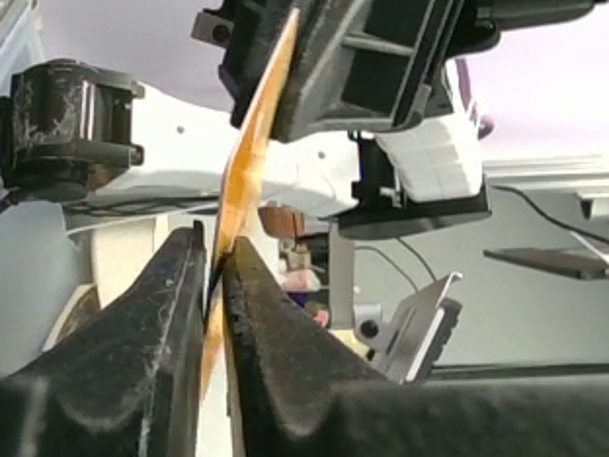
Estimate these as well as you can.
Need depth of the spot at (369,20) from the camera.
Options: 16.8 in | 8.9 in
8.9 in
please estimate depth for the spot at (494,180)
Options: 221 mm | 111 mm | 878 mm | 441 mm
878 mm
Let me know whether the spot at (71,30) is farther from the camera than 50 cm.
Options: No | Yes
Yes
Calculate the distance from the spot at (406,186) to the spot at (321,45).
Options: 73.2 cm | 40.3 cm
40.3 cm
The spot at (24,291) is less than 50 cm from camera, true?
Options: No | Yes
No
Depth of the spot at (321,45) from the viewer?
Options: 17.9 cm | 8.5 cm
17.9 cm
